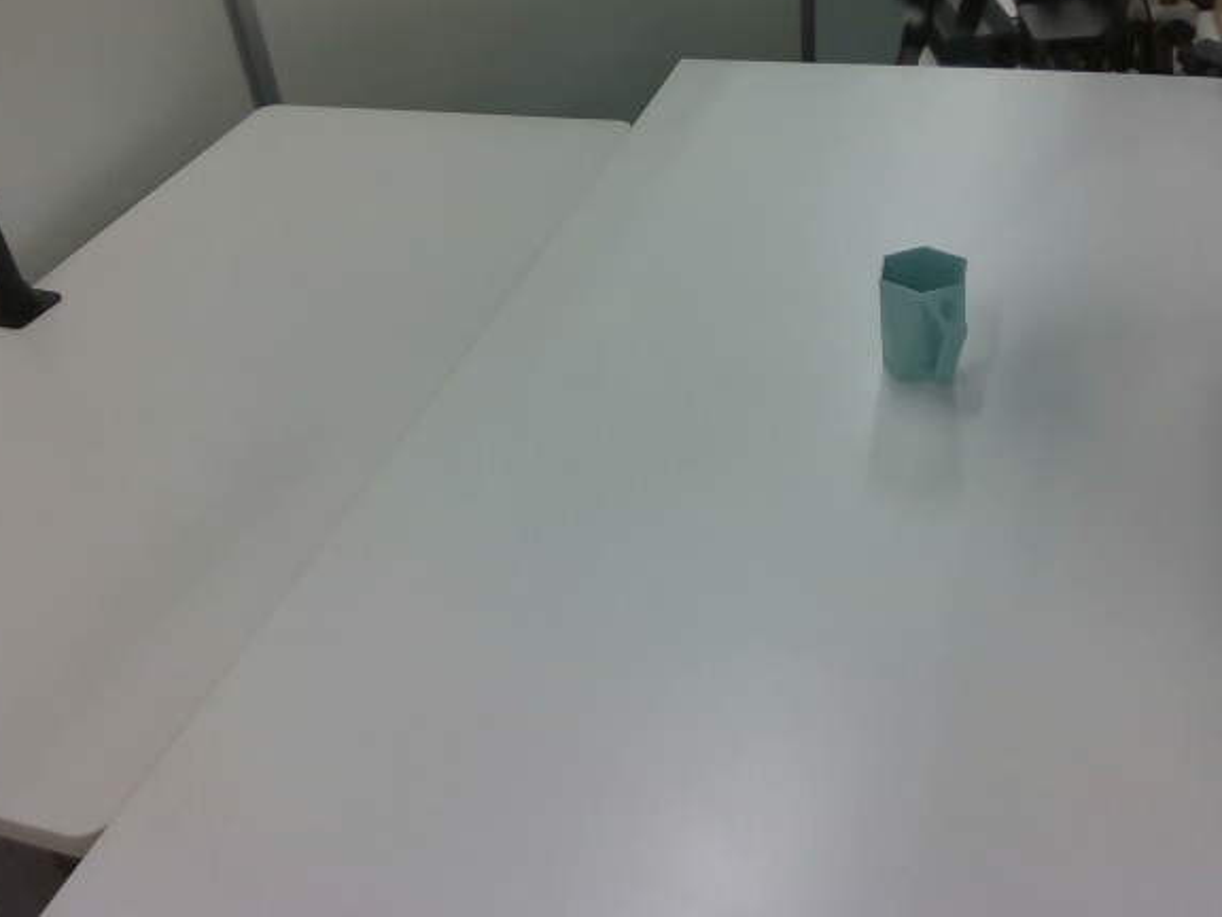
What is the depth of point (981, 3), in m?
1.16
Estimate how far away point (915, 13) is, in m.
1.10
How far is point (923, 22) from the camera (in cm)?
110.1
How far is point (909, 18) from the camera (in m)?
1.10
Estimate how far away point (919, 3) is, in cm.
107.0
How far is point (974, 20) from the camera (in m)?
1.17
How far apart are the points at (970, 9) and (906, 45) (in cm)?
9.3
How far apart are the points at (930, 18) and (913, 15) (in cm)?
1.4
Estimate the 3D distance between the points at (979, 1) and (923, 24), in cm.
9.2
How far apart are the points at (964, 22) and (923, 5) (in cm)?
11.8
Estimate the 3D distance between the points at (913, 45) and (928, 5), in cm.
3.8
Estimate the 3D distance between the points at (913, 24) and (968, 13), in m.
0.10
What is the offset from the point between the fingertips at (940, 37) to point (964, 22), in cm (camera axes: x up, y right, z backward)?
2.1, 2.8, -2.5
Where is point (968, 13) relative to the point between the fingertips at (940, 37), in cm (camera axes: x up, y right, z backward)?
2.7, 3.0, -1.9
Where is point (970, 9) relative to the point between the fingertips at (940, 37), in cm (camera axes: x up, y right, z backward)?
3.0, 3.1, -1.6
